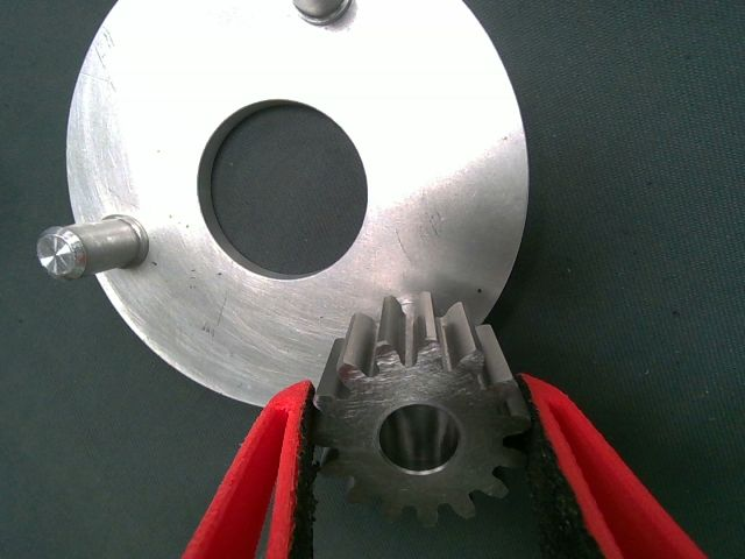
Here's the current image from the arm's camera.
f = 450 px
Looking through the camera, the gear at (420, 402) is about 8cm away.
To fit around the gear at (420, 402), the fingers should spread 4cm.
